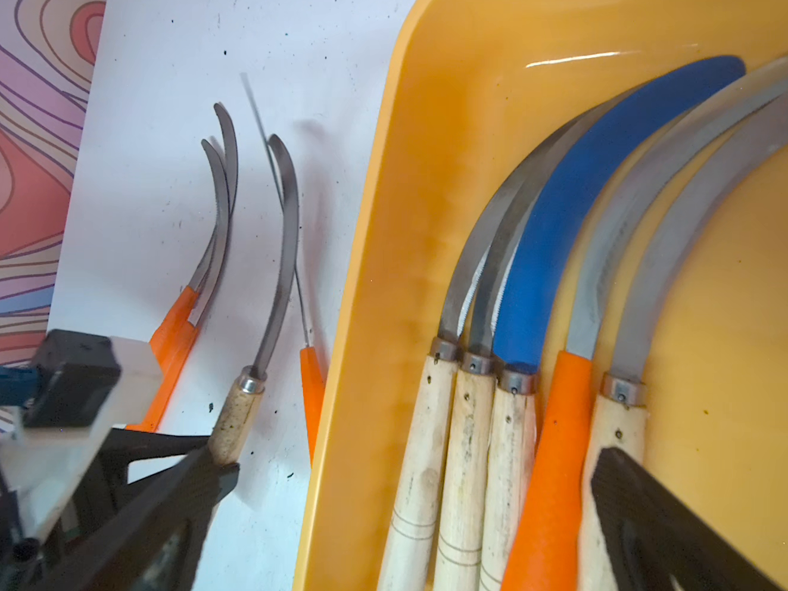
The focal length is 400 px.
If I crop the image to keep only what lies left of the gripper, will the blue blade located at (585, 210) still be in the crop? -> No.
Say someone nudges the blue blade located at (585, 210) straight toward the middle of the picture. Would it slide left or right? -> Left.
